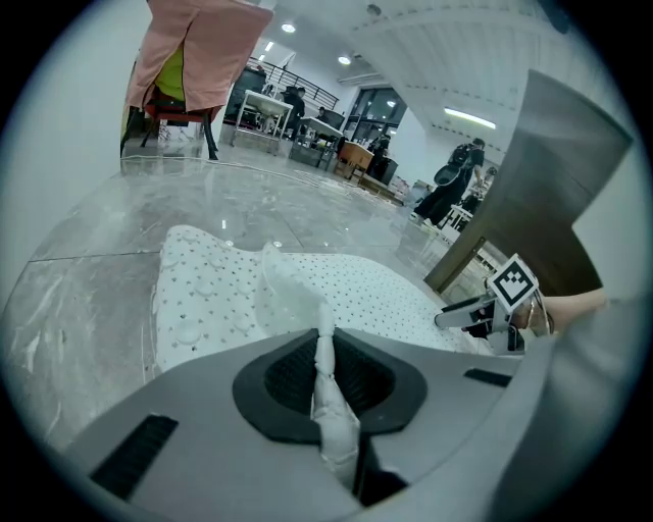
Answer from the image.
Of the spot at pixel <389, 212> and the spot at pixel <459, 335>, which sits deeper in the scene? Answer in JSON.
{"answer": "spot at pixel <389, 212>"}
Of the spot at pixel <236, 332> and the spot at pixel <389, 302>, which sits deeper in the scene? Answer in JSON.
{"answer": "spot at pixel <389, 302>"}
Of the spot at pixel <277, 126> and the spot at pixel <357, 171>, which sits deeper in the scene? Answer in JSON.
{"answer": "spot at pixel <357, 171>"}
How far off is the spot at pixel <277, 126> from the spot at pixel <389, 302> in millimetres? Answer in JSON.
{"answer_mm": 3037}
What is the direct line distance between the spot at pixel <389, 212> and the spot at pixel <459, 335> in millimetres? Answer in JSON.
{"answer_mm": 1202}
